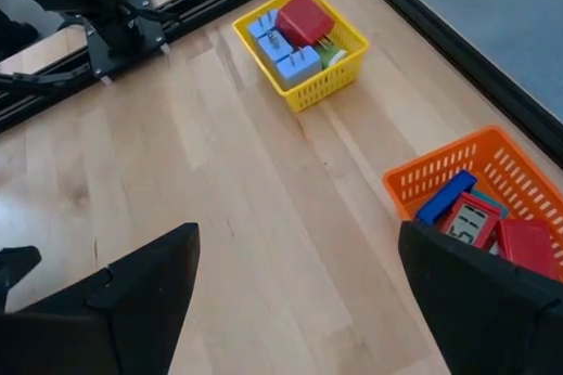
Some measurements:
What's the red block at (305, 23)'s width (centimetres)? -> About 5.9 cm.
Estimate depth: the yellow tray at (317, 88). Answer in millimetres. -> About 408 mm.
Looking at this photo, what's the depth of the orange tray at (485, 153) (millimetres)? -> About 323 mm.
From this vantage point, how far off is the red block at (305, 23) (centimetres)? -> About 40.9 cm.
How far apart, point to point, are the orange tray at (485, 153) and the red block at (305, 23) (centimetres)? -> About 24.0 cm.
